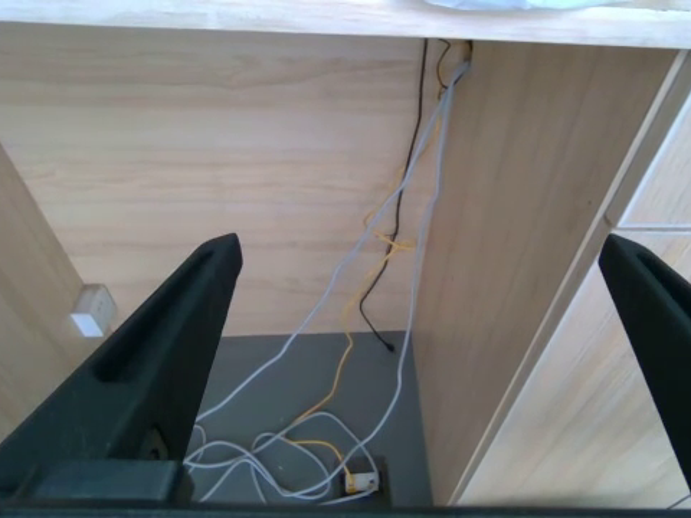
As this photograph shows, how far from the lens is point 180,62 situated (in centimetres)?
71.2

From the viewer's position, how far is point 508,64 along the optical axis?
51.3 centimetres

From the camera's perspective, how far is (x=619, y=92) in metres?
0.314

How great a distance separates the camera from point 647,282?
10.1cm

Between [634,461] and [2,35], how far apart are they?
3.457 feet

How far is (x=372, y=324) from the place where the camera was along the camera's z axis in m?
1.160

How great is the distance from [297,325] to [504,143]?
760 millimetres

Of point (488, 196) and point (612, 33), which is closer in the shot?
point (612, 33)

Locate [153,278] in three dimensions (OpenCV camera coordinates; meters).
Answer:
(-0.403, 0.044, 1.040)

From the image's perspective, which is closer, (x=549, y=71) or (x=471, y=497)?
(x=549, y=71)

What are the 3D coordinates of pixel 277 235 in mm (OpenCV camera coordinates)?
(-134, -43, 952)

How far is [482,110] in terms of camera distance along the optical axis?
0.599 meters

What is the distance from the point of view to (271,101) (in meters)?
0.753

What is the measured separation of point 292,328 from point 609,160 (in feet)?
3.064

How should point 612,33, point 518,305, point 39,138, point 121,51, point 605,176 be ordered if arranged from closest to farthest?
point 612,33
point 605,176
point 518,305
point 121,51
point 39,138

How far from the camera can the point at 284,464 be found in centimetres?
98.7

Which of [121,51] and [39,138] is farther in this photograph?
[39,138]

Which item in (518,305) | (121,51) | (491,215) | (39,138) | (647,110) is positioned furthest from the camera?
(39,138)

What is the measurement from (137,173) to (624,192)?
30.22 inches

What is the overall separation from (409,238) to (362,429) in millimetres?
428

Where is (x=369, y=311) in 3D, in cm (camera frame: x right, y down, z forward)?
(5.6, 12.8, 112.1)

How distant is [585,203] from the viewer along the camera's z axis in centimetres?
36.0

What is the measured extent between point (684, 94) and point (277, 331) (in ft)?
3.348
